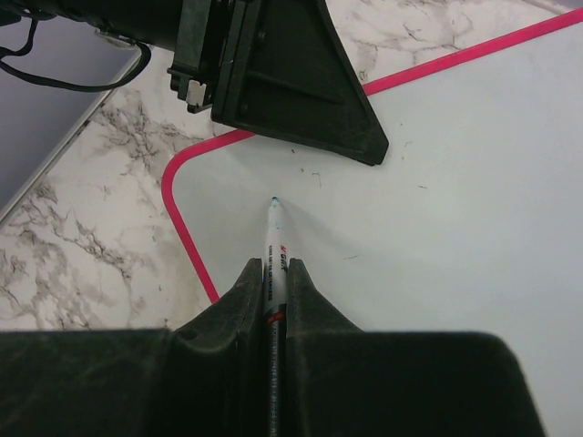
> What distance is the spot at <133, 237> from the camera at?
Approx. 38.9 cm
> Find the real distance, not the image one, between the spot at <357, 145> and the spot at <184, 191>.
Approx. 9.5 cm
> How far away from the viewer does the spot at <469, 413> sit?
Approx. 3.3 cm
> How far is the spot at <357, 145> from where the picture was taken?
Approx. 17.8 cm
